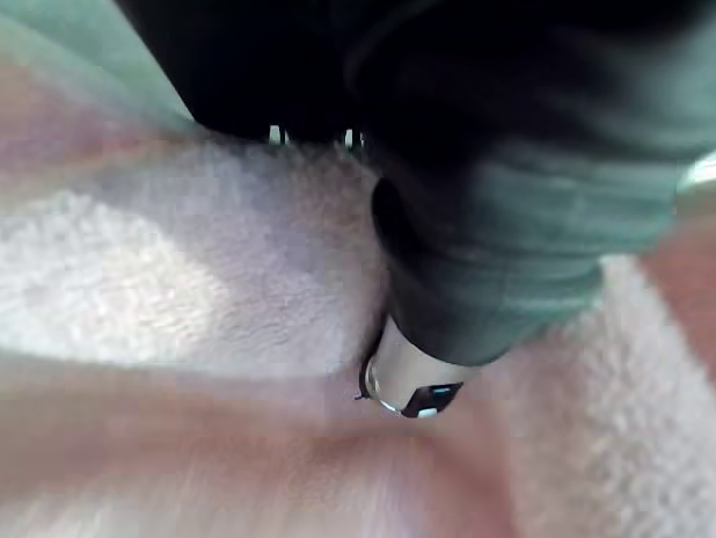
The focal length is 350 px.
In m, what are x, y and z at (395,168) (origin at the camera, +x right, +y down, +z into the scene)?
(0.008, -0.022, 0.077)

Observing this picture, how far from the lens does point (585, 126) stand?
0.06 m

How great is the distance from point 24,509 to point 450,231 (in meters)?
0.16

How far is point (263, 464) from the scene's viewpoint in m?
0.12

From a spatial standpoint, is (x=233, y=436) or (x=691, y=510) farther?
(x=233, y=436)

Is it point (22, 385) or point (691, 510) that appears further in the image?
point (22, 385)

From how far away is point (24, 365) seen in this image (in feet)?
0.46

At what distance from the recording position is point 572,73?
0.170 ft

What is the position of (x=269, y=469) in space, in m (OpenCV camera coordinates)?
(-0.031, 0.070, 0.121)

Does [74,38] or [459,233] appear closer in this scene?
[459,233]

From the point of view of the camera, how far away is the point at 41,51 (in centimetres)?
15.7

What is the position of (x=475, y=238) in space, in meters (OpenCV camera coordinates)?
(0.025, -0.006, 0.074)

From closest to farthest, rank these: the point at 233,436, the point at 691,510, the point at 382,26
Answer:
the point at 382,26, the point at 691,510, the point at 233,436

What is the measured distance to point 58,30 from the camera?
15.7 centimetres

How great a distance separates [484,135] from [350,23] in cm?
3.1

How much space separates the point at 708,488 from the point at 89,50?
27.1cm

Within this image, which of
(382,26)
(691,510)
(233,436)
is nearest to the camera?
(382,26)

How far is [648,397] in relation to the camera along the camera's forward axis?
9.5 centimetres

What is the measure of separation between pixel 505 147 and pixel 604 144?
1.5cm

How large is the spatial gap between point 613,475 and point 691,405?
0.03 m

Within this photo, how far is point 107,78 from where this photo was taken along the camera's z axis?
0.16 m

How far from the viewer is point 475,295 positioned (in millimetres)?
82
